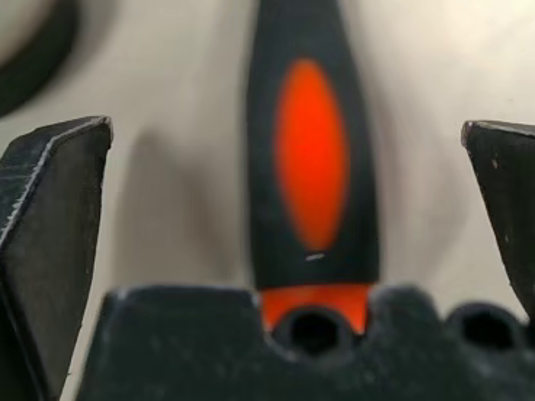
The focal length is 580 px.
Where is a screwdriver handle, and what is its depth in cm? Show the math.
Position in the image: (310, 159)
Endpoints: (248, 93), (359, 86)
Size in the image = √((359 − 248)² + (93 − 86)²) = 111 px
Physical size ≈ 2.0 cm
Depth = focal length × physical size / size in the image = 580 × 2.0 / 111 = 10.5 cm
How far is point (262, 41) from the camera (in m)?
0.109
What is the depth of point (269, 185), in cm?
9.8
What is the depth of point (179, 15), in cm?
12.8
